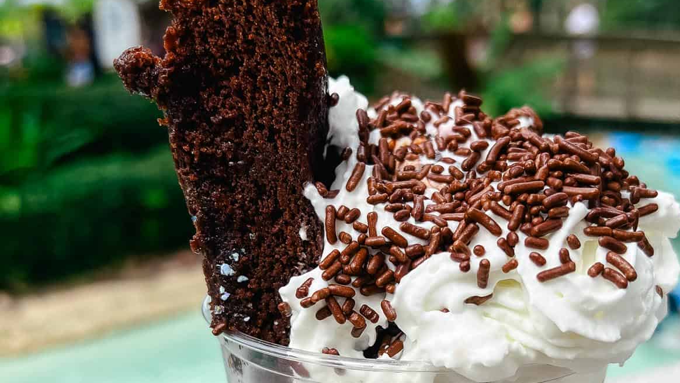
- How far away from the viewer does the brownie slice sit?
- 11.2 inches
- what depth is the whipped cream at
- 10.7 inches
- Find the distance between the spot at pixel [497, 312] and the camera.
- 10.7 inches
